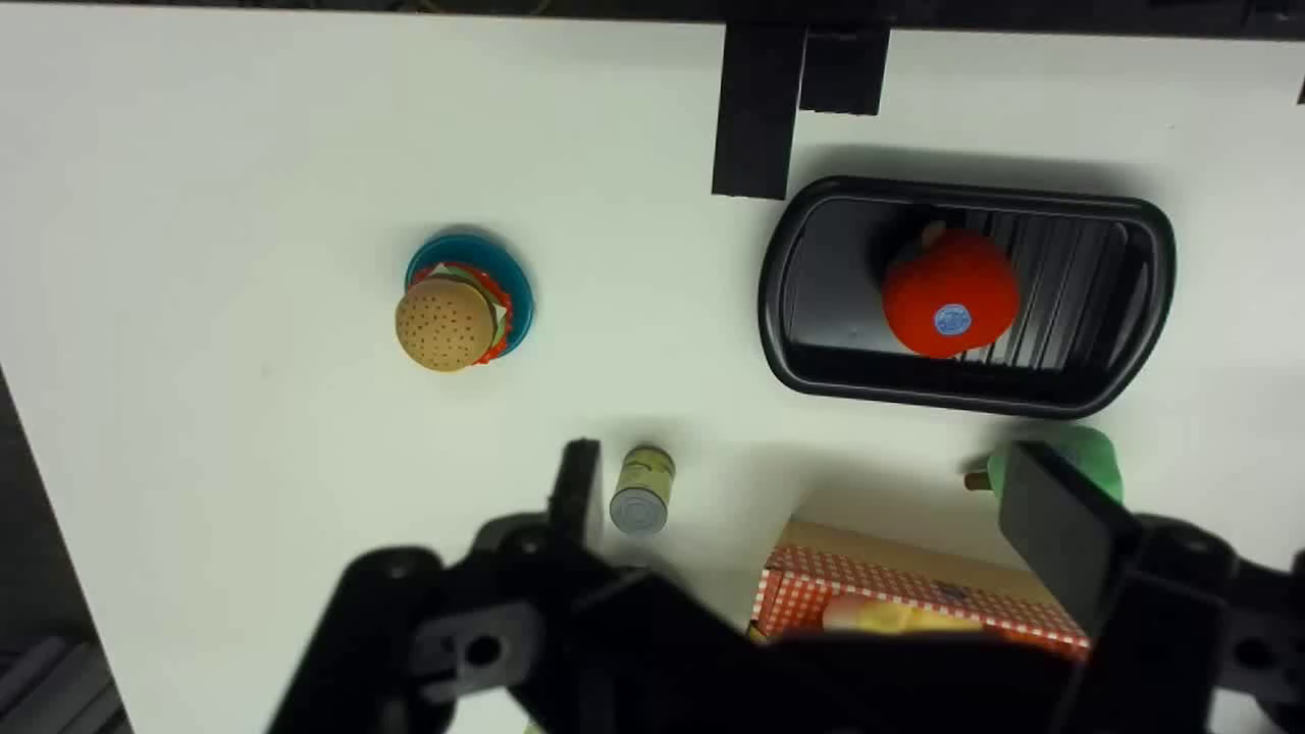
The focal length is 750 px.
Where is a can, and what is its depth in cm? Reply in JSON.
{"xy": [640, 501], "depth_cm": 54.7}
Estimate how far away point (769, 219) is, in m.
0.515
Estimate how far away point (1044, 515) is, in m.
0.142
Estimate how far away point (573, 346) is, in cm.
57.3
